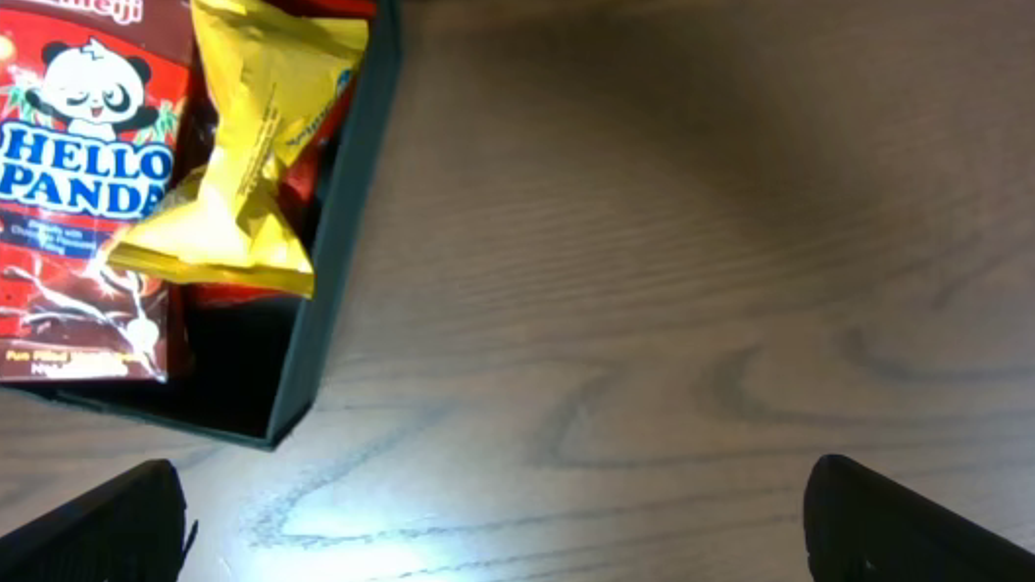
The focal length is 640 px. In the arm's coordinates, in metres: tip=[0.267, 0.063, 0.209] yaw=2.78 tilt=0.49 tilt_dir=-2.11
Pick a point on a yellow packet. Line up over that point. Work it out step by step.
Yellow packet: at (218, 238)
Going straight down, the gripper lands at: (445, 368)
Error right in the image ≈ -0.081 m
Error up in the image ≈ 0.054 m
Image right, in the arm's axes = (cos(yaw), sin(yaw)) = (cos(2.78), sin(2.78)) = (-0.935, 0.354)
Image up, in the arm's axes = (-sin(yaw), cos(yaw)) = (-0.354, -0.935)
Move = error right × image right + error up × image up = -0.081 × (-0.935, 0.354) + 0.054 × (-0.354, -0.935) = (0.057, -0.079) m
Goal = tip + move = (0.267, 0.063) + (0.057, -0.079) = (0.324, -0.016) m
Distance to move = √(0.057² + (-0.079)²) = 0.097 m
Lined up already (within 0.02 m)? 0.097 ≥ 0.02, so no
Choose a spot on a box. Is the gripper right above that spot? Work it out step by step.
Box: at (257, 339)
Going straight down, the gripper lands at: (445, 368)
Error right in the image ≈ -0.090 m
Error up in the image ≈ 0.014 m
Image right, in the arm's axes = (cos(yaw), sin(yaw)) = (cos(2.78), sin(2.78)) = (-0.935, 0.354)
Image up, in the arm's axes = (-sin(yaw), cos(yaw)) = (-0.354, -0.935)
Move = error right × image right + error up × image up = -0.090 × (-0.935, 0.354) + 0.014 × (-0.354, -0.935) = (0.079, -0.045) m
Goal = tip + move = (0.267, 0.063) + (0.079, -0.045) = (0.346, 0.018) m
Distance to move = √(0.079² + (-0.045)²) = 0.091 m
Lined up (within 0.02 m)? 0.091 ≥ 0.02, so no
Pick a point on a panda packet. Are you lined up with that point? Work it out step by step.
Panda packet: at (73, 320)
Going straight down, the gripper lands at: (445, 368)
Error right in the image ≈ -0.132 m
Error up in the image ≈ 0.025 m
Image right, in the arm's axes = (cos(yaw), sin(yaw)) = (cos(2.78), sin(2.78)) = (-0.935, 0.354)
Image up, in the arm's axes = (-sin(yaw), cos(yaw)) = (-0.354, -0.935)
Move = error right × image right + error up × image up = -0.132 × (-0.935, 0.354) + 0.025 × (-0.354, -0.935) = (0.115, -0.070) m
Goal = tip + move = (0.267, 0.063) + (0.115, -0.070) = (0.382, -0.007) m
Distance to move = √(0.115² + (-0.070)²) = 0.135 m
Lined up (within 0.02 m)? 0.135 ≥ 0.02, so no
